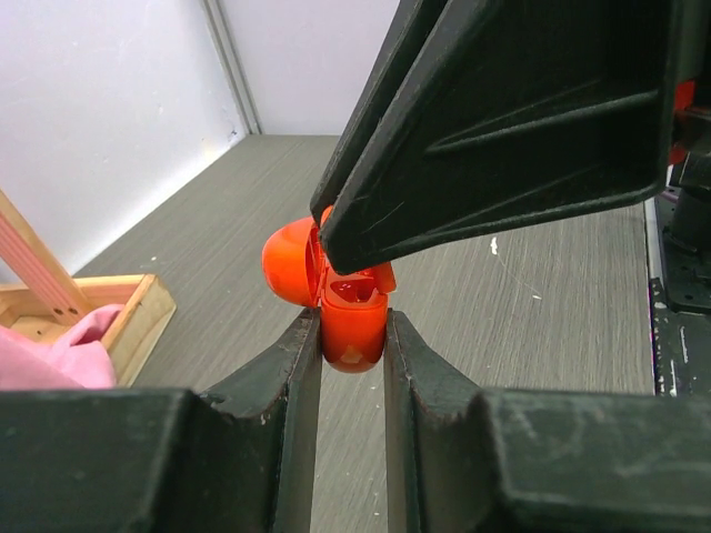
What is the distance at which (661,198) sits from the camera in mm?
491

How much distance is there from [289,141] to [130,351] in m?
0.535

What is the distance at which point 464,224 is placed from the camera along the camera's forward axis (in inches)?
4.28

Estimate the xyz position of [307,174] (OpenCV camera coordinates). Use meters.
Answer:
(-0.080, -0.154, 0.720)

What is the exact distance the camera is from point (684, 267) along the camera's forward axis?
0.411 metres

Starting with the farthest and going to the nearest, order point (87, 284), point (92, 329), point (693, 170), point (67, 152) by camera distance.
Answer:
point (67, 152) → point (87, 284) → point (92, 329) → point (693, 170)

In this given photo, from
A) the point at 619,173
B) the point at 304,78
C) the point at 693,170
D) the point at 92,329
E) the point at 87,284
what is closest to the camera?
the point at 619,173

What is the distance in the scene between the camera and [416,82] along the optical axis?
9.0cm

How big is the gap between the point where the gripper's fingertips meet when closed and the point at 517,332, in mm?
295

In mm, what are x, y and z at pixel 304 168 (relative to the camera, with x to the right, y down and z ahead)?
(-86, -170, 741)

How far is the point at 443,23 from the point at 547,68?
23 millimetres

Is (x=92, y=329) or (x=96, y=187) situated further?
(x=96, y=187)

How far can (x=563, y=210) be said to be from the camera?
0.103m

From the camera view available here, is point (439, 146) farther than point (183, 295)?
No

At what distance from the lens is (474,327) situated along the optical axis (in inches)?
16.32

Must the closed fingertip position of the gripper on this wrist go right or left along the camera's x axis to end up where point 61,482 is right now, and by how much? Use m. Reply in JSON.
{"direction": "left", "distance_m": 0.018}

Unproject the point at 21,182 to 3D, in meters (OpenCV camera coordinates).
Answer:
(-0.446, -0.114, 0.574)

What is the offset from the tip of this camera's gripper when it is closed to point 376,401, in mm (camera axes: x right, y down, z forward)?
(20, 97, 223)

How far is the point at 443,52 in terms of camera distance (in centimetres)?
8.4

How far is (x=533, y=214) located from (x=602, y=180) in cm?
1.7

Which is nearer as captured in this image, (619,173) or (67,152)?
(619,173)

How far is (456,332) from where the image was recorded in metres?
0.413

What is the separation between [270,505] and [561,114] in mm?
94

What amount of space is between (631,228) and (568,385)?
0.234 metres

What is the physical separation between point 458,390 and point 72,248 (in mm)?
716

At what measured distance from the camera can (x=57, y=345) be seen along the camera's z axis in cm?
39.5

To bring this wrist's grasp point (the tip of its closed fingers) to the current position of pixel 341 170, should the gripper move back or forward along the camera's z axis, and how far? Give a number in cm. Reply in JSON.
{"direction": "back", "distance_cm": 3.2}
